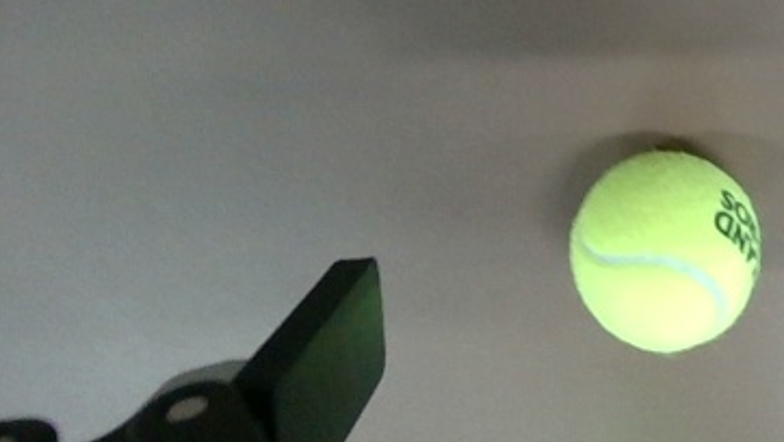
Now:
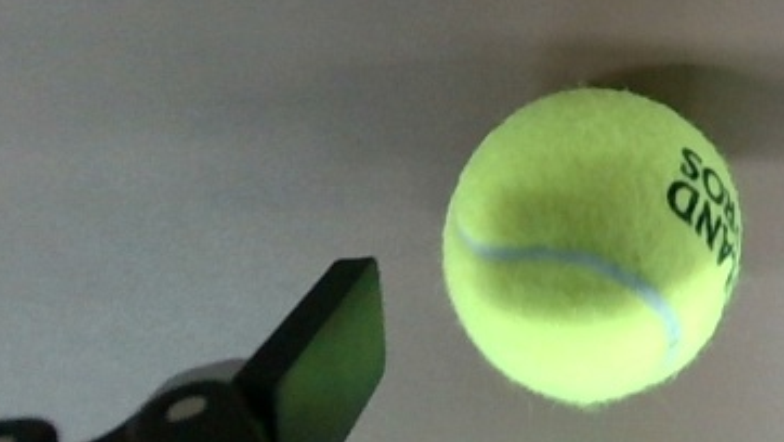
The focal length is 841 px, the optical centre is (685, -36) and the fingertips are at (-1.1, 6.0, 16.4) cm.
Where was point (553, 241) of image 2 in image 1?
[647, 251]
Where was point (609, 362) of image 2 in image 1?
[680, 326]
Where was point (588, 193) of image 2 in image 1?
[666, 222]
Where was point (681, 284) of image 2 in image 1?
[724, 276]
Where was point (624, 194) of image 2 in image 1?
[688, 222]
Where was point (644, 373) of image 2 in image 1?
[702, 333]
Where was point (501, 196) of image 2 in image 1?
[612, 224]
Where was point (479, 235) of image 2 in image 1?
[599, 248]
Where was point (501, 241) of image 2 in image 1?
[614, 252]
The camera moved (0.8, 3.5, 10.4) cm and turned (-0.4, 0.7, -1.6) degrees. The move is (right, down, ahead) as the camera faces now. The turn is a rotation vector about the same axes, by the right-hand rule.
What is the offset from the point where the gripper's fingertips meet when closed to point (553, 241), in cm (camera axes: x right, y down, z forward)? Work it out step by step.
Same point in image 1: (647, 251)
Lens distortion: small
Without the rotation = (647, 251) rotated by (0.4, -0.7, 1.6) degrees = (629, 243)
Shift in x = 629 - 553 = 76 px
Pixels from centre = 629 - 685 = -56 px
Depth = (focal length * move right - pixels from centre * move ahead) / shift = (841 * 0.8 - (-56) * 10.4) / 76 = (672.8 - (-582.4)) / 76 = 1255.2 / 76 = 16.5 cm
Right of the camera = (x - centre x) * depth / focal length = (553 - 685) * 16.5 / 841 = -2.6 cm
Down from the camera = (y - centre y) * depth / focal length = (241 - (-36)) * 16.5 / 841 = 5.4 cm
Offset = (right, down, depth) - fingertips = (-2.6, 5.4, 16.5) - (-1.1, 6.0, 16.4) = (-1.5, -0.6, 0.1) cm
If I closed now, would that point be between the fingertips? yes
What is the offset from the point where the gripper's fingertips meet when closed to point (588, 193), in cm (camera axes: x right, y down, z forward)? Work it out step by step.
Same point in image 1: (666, 222)
Lens distortion: small
Without the rotation = (666, 222) rotated by (0.4, -0.7, 1.6) degrees = (649, 215)
Shift in x = 649 - 588 = 61 px
Pixels from centre = 649 - 685 = -36 px
Depth = (focal length * move right - pixels from centre * move ahead) / shift = (841 * 0.8 - (-36) * 10.4) / 61 = (672.8 - (-374.4)) / 61 = 1047.2 / 61 = 17.2 cm
Right of the camera = (x - centre x) * depth / focal length = (588 - 685) * 17.2 / 841 = -2.0 cm
Down from the camera = (y - centre y) * depth / focal length = (193 - (-36)) * 17.2 / 841 = 4.7 cm
Offset = (right, down, depth) - fingertips = (-2.0, 4.7, 17.2) - (-1.1, 6.0, 16.4) = (-0.9, -1.3, 0.8) cm
If I closed now, would that point be between the fingertips? maybe
